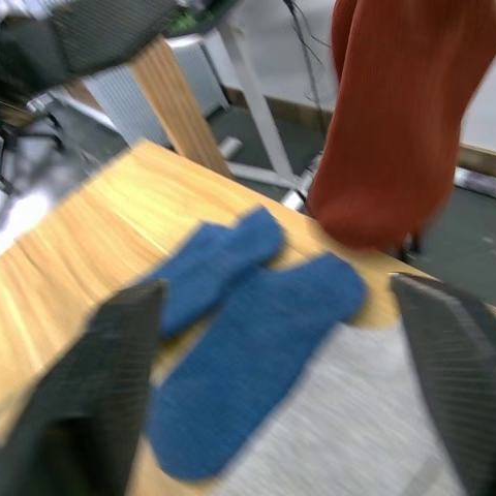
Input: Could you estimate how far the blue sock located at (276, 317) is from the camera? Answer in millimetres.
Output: 274 millimetres
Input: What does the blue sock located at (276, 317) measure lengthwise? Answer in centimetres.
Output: 17.1 centimetres
